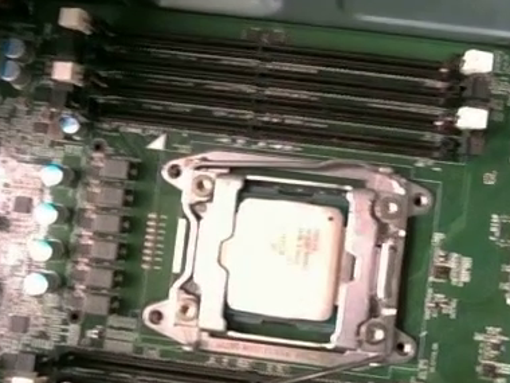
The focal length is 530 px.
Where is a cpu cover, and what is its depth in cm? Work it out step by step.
Location: (380, 250)
Endpoints: (177, 244), (400, 272)
Apparent span = √((400 - 177)² + (272 - 244)²) = 225 px
Physical span ≈ 8.3 cm
Depth = focal length · physical span / apparent span = 530 · 8.3 / 225 = 19.6 cm
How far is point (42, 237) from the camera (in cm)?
20.5
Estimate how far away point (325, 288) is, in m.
0.194
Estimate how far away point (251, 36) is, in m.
0.206
